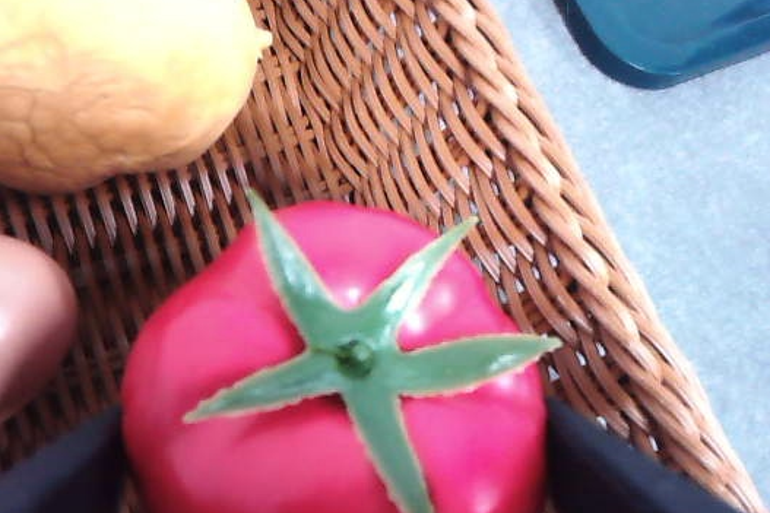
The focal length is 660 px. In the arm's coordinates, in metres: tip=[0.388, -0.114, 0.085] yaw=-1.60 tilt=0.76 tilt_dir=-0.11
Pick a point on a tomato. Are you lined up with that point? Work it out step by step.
Tomato: pixel (341, 494)
Spot straight below the gripper: (342, 420)
Gap right in the picture ~ -0.003 m
Gap up in the picture ~ -0.014 m
Picture right, in the arm's axes = (cos(yaw), sin(yaw)) = (cos(-1.60), sin(-1.60)) = (-0.029, -1.000)
Picture up, in the arm's axes = (-sin(yaw), cos(yaw)) = (1.000, -0.029)
Move = gap right * picture right + gap up * picture up = -0.003 * (-0.029, -1.000) + (-0.014) * (1.000, -0.029) = (-0.014, 0.003) m
Target = tip + move = (0.388, -0.114) + (-0.014, 0.003) = (0.374, -0.111) m
Distance to move = sqrt((-0.014)**2 + 0.003**2) = 0.014 m
Lined up (within 0.02 m)? 0.014 < 0.02, so yes
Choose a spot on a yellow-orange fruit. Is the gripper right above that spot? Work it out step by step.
Yellow-orange fruit: pixel (34, 41)
Spot straight below the gripper: (342, 420)
Gap right in the picture ~ -0.061 m
Gap up in the picture ~ 0.071 m
Picture right, in the arm's axes = (cos(yaw), sin(yaw)) = (cos(-1.60), sin(-1.60)) = (-0.029, -1.000)
Picture up, in the arm's axes = (-sin(yaw), cos(yaw)) = (1.000, -0.029)
Move = gap right * picture right + gap up * picture up = -0.061 * (-0.029, -1.000) + 0.071 * (1.000, -0.029) = (0.073, 0.059) m
Target = tip + move = (0.388, -0.114) + (0.073, 0.059) = (0.461, -0.055) m
Distance to move = sqrt(0.073**2 + 0.059**2) = 0.094 m
Lined up (within 0.02 m)? 0.094 >= 0.02, so no
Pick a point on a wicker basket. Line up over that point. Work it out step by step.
Wicker basket: pixel (531, 171)
Spot straight below the gripper: (342, 420)
Gap right in the picture ~ 0.040 m
Gap up in the picture ~ 0.051 m
Picture right, in the arm's axes = (cos(yaw), sin(yaw)) = (cos(-1.60), sin(-1.60)) = (-0.029, -1.000)
Picture up, in the arm's axes = (-sin(yaw), cos(yaw)) = (1.000, -0.029)
Move = gap right * picture right + gap up * picture up = 0.040 * (-0.029, -1.000) + 0.051 * (1.000, -0.029) = (0.050, -0.041) m
Target = tip + move = (0.388, -0.114) + (0.050, -0.041) = (0.438, -0.155) m
Distance to move = sqrt(0.050**2 + (-0.041)**2) = 0.065 m
Lined up before the move (within 0.02 m)? 0.065 >= 0.02, so no
